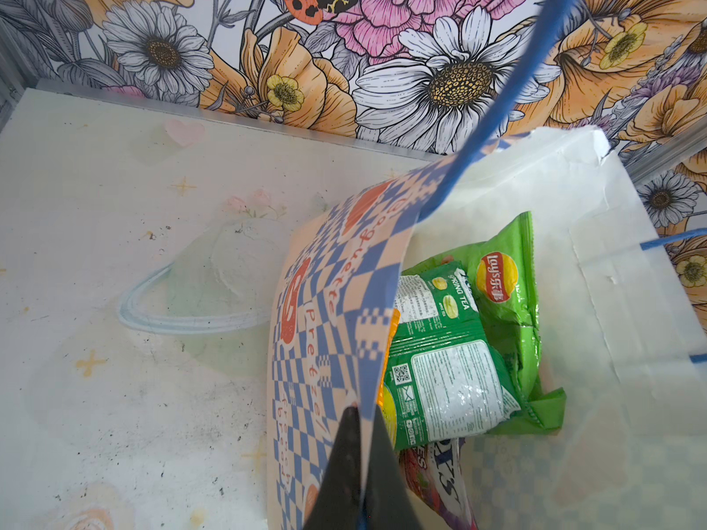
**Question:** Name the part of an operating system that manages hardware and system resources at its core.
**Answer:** The kernel

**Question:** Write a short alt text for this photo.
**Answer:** A blue-checked carrier with green snack packets inside stands on a pale surface beside a floral-patterned backdrop.

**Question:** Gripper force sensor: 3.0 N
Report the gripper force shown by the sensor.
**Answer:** 3.0 N

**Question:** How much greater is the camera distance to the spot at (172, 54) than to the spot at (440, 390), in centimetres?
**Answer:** It's 21.0 cm deeper.

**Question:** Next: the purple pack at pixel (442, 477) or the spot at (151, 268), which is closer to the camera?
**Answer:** The purple pack at pixel (442, 477), it seems.

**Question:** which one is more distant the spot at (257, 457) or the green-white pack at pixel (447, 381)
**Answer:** I'd go with the spot at (257, 457).

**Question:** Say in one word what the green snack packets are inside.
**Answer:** Bag

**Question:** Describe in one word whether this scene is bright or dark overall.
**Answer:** Bright

